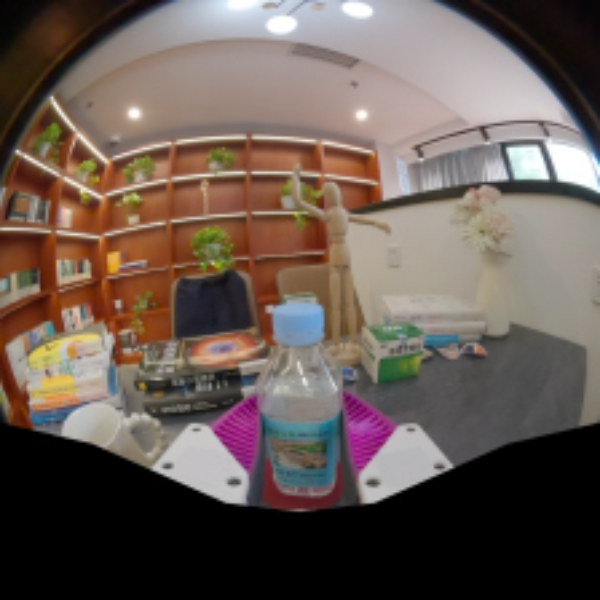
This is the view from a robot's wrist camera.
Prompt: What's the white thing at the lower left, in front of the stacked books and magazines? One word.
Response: Mug

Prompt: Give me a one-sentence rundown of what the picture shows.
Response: A gripper holds a clear bottle with a blue cap over a dark table with books, a mug, a wooden mannequin, a green and white box and a vase of flowers, with wooden bookshelves and plants behind.

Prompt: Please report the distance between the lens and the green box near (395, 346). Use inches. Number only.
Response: 12.8

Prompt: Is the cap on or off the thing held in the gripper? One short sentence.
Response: The cap is on.

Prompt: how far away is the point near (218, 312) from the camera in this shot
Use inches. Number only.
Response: 35.9

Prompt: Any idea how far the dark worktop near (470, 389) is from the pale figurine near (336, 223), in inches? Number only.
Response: 13.7

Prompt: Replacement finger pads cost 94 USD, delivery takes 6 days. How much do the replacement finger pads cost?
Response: 94 USD

